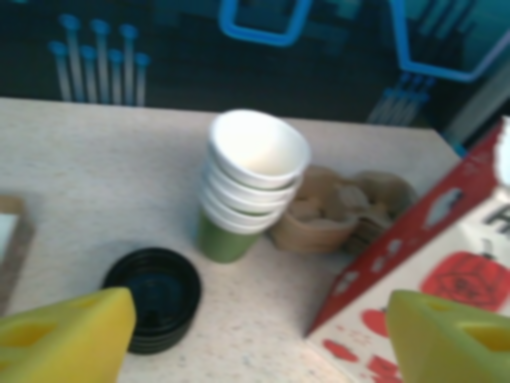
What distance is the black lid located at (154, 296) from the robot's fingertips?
around 23.1 centimeters

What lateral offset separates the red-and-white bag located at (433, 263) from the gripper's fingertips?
right 11.8 centimeters

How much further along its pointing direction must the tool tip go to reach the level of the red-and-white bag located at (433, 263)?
around 9.7 centimeters

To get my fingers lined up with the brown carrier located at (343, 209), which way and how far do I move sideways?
right 10.3 centimeters

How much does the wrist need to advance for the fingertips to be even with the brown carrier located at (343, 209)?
around 26.8 centimeters

